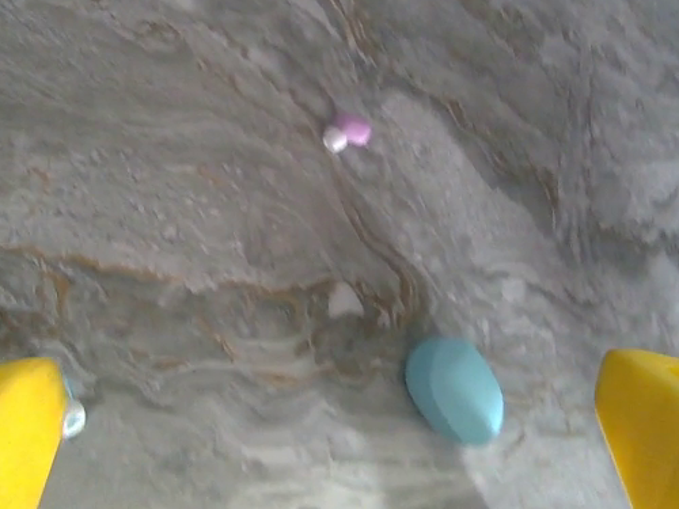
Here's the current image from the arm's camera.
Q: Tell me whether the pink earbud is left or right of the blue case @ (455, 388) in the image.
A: Left
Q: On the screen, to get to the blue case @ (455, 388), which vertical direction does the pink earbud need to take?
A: Down
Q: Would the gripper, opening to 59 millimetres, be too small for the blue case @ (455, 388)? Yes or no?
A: No
